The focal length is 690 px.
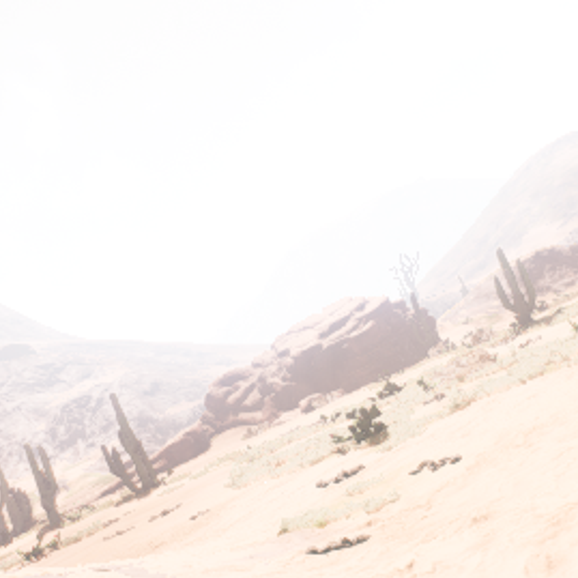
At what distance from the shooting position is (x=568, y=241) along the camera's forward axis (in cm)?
6904

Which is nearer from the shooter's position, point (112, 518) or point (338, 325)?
point (112, 518)

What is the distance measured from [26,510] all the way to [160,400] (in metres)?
37.8

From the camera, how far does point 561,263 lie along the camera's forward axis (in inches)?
1766

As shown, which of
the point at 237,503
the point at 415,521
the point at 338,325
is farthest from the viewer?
the point at 338,325

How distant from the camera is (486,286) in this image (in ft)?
155

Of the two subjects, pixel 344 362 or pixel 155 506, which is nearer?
pixel 155 506

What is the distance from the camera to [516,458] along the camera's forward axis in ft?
19.7

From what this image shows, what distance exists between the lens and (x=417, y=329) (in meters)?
36.5

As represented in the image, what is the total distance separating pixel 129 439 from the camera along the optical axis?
24.8m

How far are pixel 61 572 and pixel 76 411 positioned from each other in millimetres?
65276

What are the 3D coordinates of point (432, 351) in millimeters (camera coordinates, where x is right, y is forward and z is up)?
(7138, 33409, -3230)

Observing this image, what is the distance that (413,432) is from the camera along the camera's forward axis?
1010 cm

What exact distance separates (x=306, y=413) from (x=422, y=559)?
28008mm

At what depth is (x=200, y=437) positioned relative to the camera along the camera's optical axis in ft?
112

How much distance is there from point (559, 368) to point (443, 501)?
606cm

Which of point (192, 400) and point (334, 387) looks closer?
point (334, 387)

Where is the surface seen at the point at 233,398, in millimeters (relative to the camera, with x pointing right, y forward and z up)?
(-3020, 37732, -6234)

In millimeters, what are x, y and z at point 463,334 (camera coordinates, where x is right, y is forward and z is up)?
(11180, 43324, -3091)

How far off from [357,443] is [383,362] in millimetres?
23889

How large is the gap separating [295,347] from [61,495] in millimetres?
22600

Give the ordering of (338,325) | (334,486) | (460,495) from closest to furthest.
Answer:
1. (460,495)
2. (334,486)
3. (338,325)

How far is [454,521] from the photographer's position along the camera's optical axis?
4770mm
